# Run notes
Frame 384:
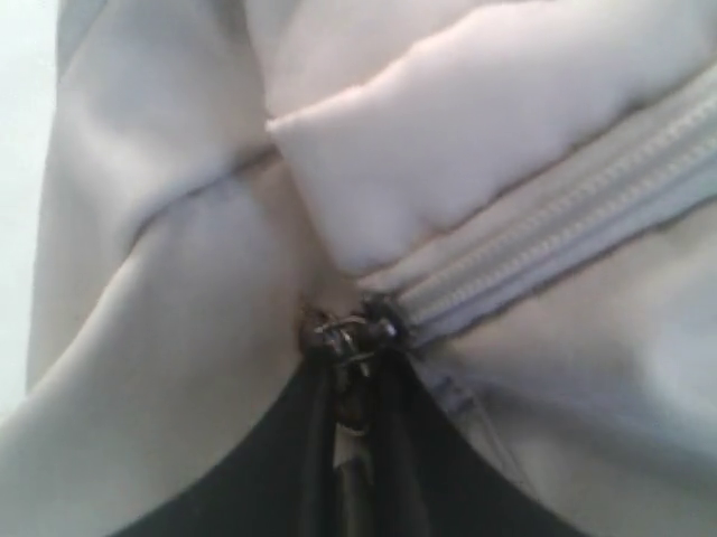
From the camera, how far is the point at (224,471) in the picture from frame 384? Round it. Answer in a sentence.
It's about 7 centimeters away.
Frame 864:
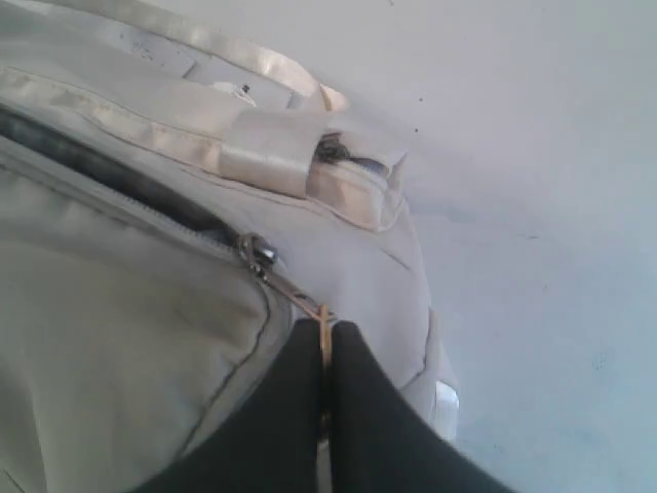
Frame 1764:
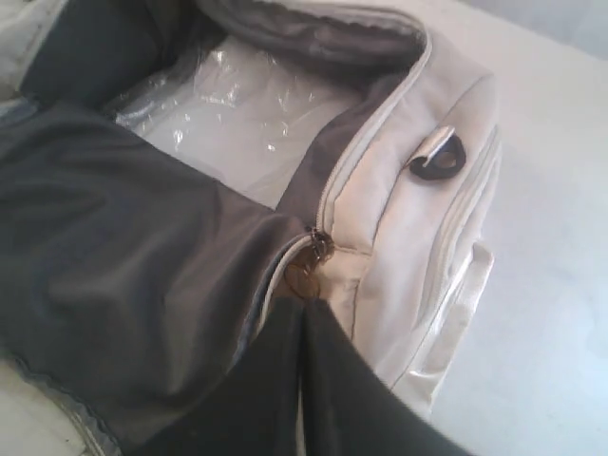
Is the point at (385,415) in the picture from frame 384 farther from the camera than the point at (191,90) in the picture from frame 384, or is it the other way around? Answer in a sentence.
The point at (191,90) in the picture from frame 384 is further away.
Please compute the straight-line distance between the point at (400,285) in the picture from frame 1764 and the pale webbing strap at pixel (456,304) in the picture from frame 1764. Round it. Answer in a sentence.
It comes to 17 centimeters.
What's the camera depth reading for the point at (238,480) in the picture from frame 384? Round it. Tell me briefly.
About 7 centimeters.
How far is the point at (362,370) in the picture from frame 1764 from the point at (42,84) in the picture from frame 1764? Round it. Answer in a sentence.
It's about 43 centimeters.
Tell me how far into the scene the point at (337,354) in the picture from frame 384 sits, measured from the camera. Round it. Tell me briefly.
Close to 11 centimeters.
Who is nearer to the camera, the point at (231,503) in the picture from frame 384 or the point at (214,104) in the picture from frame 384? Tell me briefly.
Closer: the point at (231,503) in the picture from frame 384
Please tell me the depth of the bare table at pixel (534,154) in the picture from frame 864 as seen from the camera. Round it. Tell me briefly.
34 centimeters, roughly.
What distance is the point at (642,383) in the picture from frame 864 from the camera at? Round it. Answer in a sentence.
It's roughly 32 centimeters from the lens.
